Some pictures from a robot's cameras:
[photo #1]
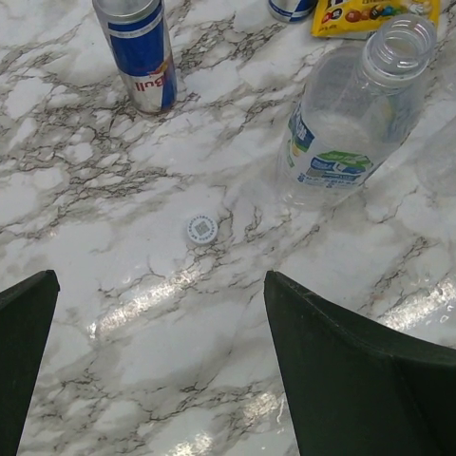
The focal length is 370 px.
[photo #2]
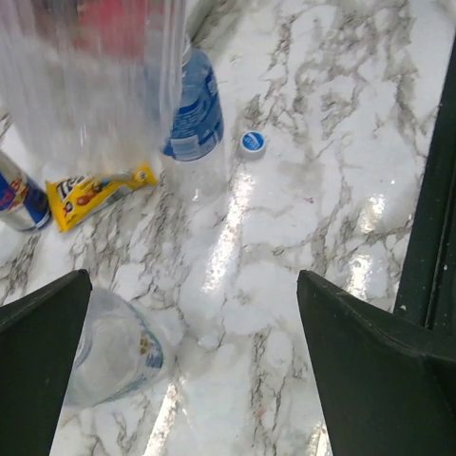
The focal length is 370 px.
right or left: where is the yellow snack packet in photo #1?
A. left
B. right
B
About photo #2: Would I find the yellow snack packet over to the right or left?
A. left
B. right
A
